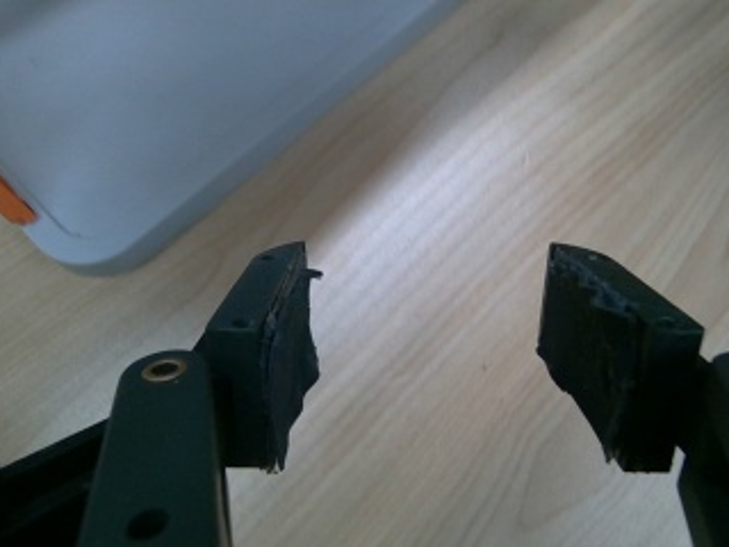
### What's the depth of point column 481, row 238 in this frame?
19 cm

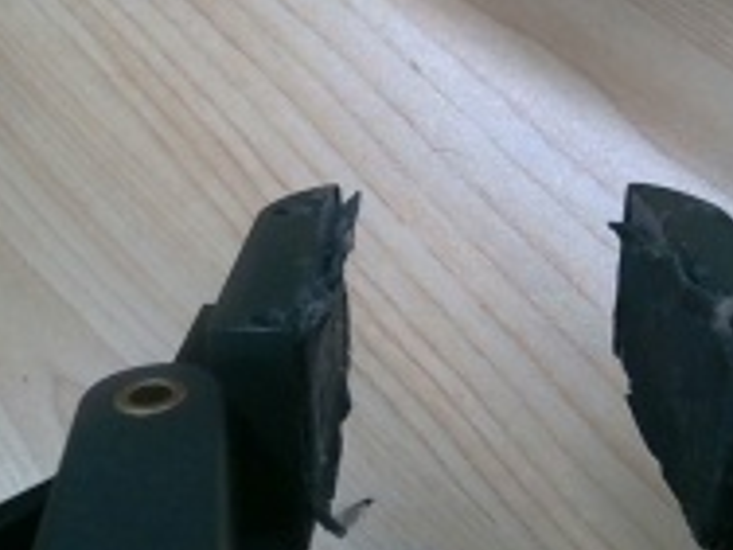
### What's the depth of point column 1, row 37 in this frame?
20 cm

